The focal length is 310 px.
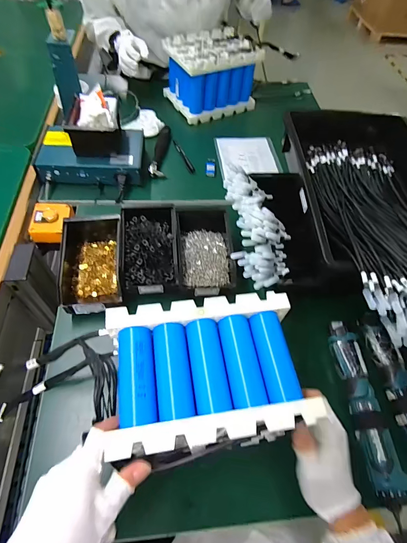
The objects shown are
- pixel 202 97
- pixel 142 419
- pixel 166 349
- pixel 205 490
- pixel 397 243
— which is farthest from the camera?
pixel 202 97

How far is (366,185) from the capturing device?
2.073 feet

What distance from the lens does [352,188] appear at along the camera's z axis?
0.62m

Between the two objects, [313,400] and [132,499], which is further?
[132,499]

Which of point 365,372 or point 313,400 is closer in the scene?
point 313,400

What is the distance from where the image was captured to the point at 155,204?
0.63 metres

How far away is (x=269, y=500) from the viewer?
1.446 feet

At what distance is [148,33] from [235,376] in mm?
1002

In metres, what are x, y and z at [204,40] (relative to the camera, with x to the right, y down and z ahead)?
(0.004, -0.661, 0.888)

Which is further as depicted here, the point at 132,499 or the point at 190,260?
the point at 190,260

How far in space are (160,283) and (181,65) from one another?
629 millimetres

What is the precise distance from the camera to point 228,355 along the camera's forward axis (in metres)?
0.38

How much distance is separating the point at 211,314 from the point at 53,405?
302 mm

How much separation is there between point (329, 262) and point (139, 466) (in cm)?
36.7

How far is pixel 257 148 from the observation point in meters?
0.86

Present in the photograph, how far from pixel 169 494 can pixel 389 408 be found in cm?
35.9

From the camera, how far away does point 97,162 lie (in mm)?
707

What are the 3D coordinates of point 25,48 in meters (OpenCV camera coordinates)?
(-0.921, -1.152, 1.606)

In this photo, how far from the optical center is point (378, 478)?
42.9cm

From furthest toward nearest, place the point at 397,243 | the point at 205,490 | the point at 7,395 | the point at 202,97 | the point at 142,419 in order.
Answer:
1. the point at 202,97
2. the point at 7,395
3. the point at 397,243
4. the point at 205,490
5. the point at 142,419

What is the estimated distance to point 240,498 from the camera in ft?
1.45

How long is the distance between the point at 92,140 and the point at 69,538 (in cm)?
67.7

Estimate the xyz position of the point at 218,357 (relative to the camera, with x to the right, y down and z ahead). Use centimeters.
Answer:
(1.8, 10.5, 38.0)
